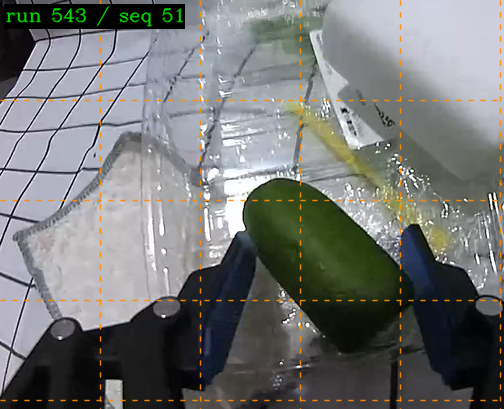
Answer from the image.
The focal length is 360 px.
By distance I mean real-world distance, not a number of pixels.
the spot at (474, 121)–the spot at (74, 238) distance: 18 cm
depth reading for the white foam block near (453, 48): 8 cm
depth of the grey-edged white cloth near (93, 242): 17 cm
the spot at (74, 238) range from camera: 17 cm
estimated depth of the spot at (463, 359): 6 cm
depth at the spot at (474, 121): 8 cm
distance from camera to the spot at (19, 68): 33 cm
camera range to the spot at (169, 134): 20 cm
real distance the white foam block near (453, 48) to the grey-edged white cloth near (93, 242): 17 cm
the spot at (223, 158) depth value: 18 cm
